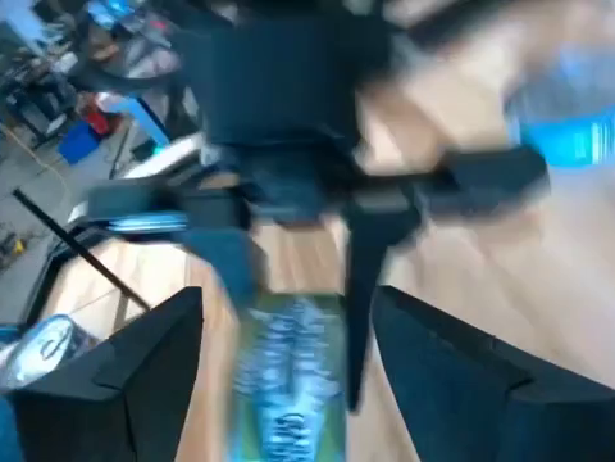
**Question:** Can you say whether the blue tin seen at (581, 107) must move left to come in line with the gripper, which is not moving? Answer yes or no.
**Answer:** yes

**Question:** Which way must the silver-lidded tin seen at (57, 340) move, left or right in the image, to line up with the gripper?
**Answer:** right

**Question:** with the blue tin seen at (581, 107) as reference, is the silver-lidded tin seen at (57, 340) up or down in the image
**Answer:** down

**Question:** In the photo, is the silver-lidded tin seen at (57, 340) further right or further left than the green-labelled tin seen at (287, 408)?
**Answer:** left

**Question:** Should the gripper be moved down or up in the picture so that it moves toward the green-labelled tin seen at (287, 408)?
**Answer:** down

